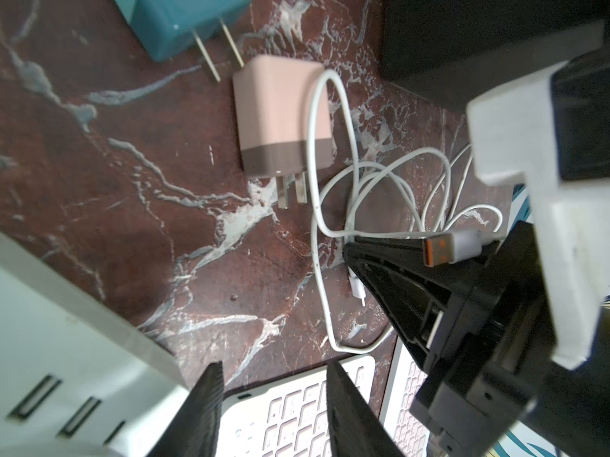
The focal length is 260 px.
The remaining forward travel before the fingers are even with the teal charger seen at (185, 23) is 0.04 meters.
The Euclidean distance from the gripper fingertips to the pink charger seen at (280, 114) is 0.09 meters.
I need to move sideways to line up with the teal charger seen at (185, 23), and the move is 0.03 meters left.
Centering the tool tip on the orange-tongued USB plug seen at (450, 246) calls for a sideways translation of 0.09 meters right.
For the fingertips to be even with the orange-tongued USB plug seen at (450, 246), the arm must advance 0.04 meters.
